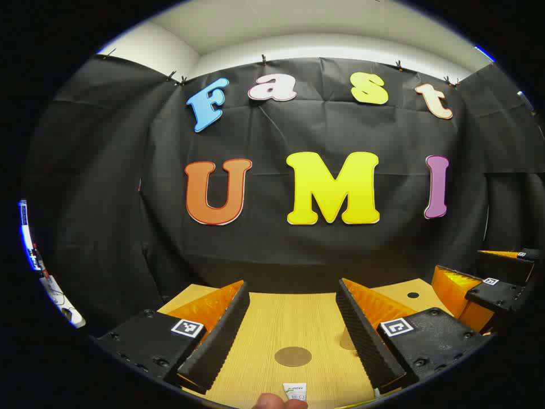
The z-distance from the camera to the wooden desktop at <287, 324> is 16.7 inches.
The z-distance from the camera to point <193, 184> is 27.6 inches.
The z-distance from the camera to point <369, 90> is 24.2 inches.
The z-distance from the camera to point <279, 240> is 25.0 inches.
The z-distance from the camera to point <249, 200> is 26.2 inches.
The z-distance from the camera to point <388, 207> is 22.8 inches.
